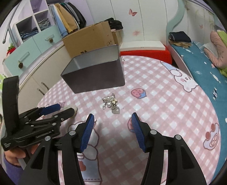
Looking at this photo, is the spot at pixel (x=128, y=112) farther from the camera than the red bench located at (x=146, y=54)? no
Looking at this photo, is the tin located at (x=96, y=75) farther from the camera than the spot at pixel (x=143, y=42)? no
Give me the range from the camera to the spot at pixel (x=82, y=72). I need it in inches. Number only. 7
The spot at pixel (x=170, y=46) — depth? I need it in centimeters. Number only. 93
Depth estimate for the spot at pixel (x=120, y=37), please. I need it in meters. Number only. 1.19
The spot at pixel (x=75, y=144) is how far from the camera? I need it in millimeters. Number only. 64
